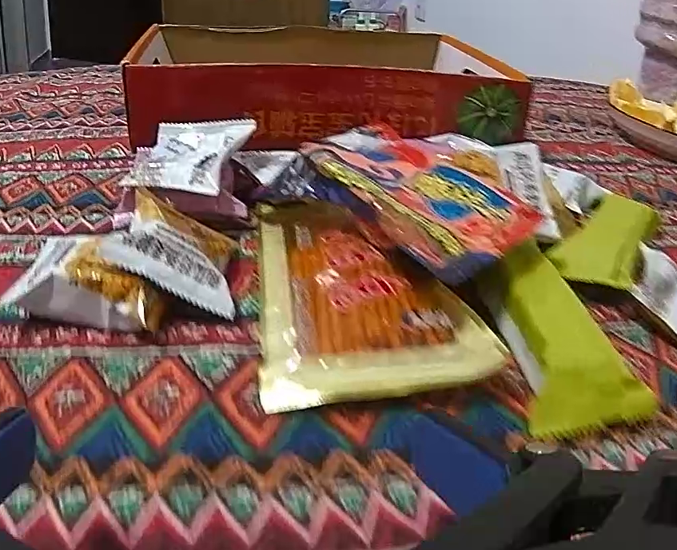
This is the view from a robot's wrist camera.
which is nearer, the surface at (363, 202) or the surface at (118, 405)
The surface at (118, 405)
the camera and the surface at (254, 462) less than 0.34 meters apart?
Yes
does the surface at (366, 342) sit further than 0.3 meters away from the lens
No
